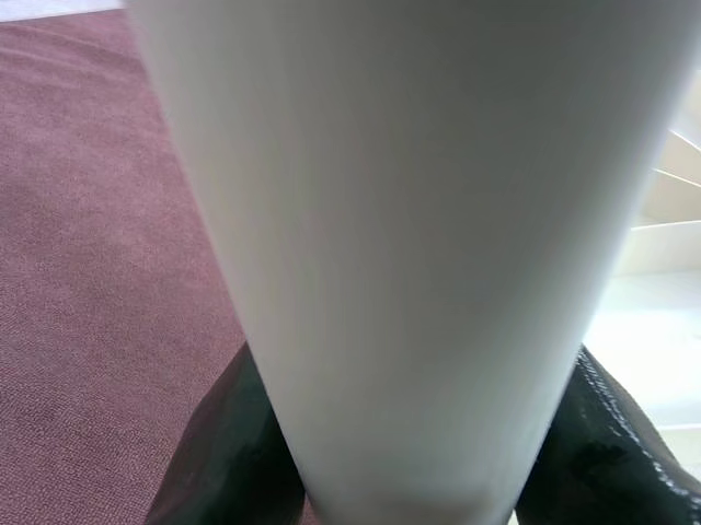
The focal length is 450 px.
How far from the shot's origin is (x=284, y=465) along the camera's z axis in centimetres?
6.3

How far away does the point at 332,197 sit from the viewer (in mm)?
49

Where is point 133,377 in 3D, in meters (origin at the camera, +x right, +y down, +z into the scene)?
(-0.112, 0.059, 0.223)

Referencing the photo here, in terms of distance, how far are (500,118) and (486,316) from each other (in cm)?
2.4

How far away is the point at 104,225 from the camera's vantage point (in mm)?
281

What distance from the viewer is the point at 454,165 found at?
0.151ft

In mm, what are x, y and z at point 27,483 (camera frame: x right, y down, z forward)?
(-132, 90, 179)

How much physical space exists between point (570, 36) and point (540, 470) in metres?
0.055

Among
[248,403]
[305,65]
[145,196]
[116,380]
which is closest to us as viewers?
[305,65]

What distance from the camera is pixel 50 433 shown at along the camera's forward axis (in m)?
0.192

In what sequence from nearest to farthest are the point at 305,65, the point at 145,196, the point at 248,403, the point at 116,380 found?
1. the point at 305,65
2. the point at 248,403
3. the point at 116,380
4. the point at 145,196

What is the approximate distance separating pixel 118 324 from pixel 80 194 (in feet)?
0.356

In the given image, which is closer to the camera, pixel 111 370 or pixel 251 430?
pixel 251 430

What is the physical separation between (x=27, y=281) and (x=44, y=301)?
15mm

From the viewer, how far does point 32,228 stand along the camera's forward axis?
0.841 ft

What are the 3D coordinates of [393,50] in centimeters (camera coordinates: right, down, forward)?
(0.3, -1.9, 4.1)

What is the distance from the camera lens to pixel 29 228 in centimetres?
25.6

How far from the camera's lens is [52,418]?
0.196 meters

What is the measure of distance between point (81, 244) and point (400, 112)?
27.7cm

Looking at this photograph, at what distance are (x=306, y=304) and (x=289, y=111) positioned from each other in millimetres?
24

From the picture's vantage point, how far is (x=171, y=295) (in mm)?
265

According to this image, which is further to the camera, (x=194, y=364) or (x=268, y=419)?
(x=194, y=364)
